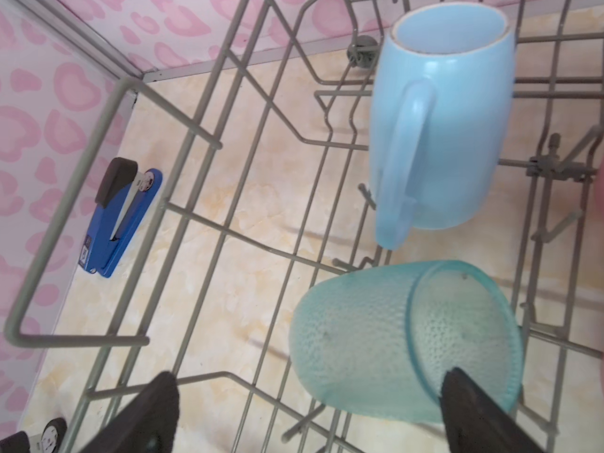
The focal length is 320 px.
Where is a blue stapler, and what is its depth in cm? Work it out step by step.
Pixel: (128, 189)
Edge pixels: (90, 273), (138, 167)
Size in the image = sqrt((138 - 90)**2 + (273 - 167)**2) = 116 px
Actual size ~ 14.6 cm
Distance from the camera = focal length * actual size / size in the image = 320 * 14.6 / 116 = 40.3 cm
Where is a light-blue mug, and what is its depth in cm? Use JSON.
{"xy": [444, 80], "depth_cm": 14.6}
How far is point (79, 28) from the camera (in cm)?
49.2
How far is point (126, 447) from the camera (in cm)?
6.9
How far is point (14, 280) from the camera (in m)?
0.47
